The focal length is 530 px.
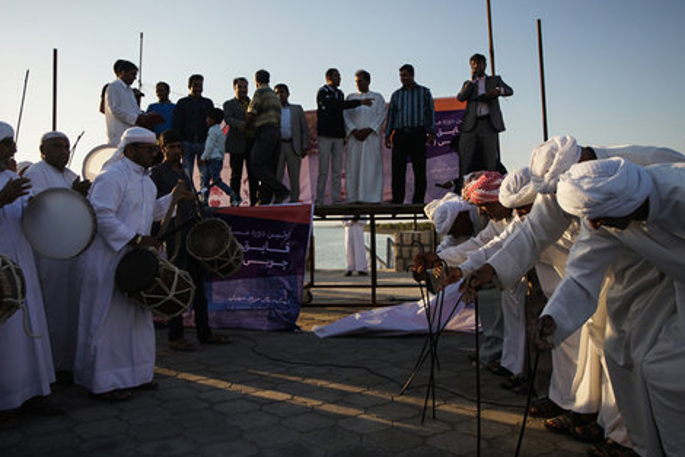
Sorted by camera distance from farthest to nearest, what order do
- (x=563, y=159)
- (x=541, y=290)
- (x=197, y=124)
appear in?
(x=197, y=124) > (x=541, y=290) > (x=563, y=159)

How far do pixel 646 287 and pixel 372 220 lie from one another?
218 inches

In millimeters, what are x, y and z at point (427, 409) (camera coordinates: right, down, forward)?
(578, 1237, 3689)

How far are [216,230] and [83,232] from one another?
67.0 inches

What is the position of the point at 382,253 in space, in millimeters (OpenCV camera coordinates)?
(2007, 1283, 27111)

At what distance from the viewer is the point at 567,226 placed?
322 cm

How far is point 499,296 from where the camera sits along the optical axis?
16.5ft

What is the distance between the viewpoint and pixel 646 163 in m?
3.14

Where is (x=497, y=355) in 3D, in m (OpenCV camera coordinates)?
(1.35, 1.11, 4.73)

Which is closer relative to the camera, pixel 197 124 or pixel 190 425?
pixel 190 425

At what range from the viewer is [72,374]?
4.39 metres

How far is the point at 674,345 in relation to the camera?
2.36 meters

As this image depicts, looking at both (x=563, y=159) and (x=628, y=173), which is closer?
(x=628, y=173)

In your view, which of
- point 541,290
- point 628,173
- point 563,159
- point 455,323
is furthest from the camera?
point 455,323

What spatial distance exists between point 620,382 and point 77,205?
338cm

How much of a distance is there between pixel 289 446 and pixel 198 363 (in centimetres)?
222

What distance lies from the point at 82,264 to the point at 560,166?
3.74 m

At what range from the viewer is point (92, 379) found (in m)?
3.86

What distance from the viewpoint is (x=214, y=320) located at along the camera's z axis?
6841mm

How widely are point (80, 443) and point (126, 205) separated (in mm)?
1788

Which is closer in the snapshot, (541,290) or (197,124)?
(541,290)

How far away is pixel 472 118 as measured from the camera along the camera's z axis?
7638mm

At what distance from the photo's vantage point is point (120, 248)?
13.0ft
